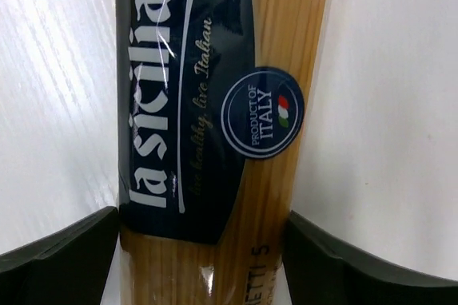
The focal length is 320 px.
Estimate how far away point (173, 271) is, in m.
0.121
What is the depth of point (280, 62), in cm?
10.1
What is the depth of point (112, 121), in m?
0.139
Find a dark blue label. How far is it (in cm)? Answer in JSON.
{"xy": [185, 36], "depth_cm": 9.7}
